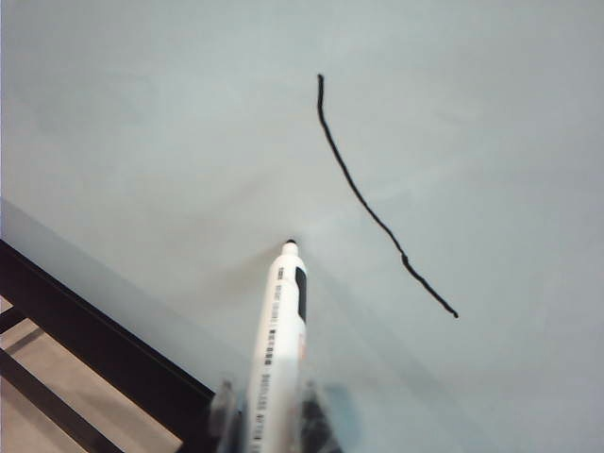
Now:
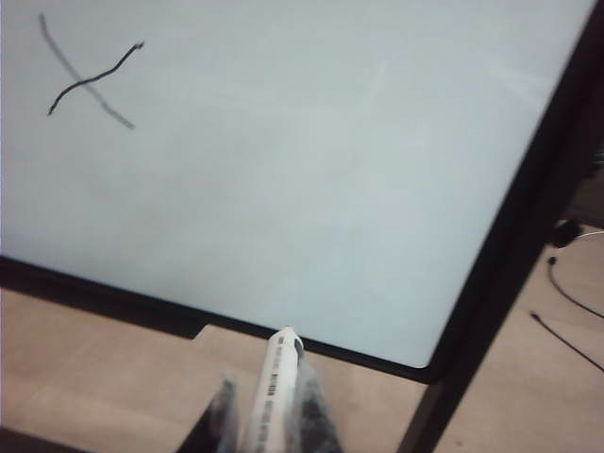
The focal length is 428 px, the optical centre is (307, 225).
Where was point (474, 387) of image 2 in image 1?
out of view
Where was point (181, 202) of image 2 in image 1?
out of view
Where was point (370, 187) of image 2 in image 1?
out of view
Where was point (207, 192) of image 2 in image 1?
out of view
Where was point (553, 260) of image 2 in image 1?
out of view
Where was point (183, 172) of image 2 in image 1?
[550, 422]
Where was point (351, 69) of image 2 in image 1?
out of view
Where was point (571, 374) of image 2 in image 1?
out of view
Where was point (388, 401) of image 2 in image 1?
out of view
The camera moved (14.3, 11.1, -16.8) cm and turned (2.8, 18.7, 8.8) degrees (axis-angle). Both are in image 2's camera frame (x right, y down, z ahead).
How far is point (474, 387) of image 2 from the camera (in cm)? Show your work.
In image 1: out of view, so can't triangulate
Estimated depth ≈ 122.6 cm
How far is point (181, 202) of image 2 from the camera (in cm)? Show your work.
In image 1: out of view, so can't triangulate
Estimated depth ≈ 35.5 cm
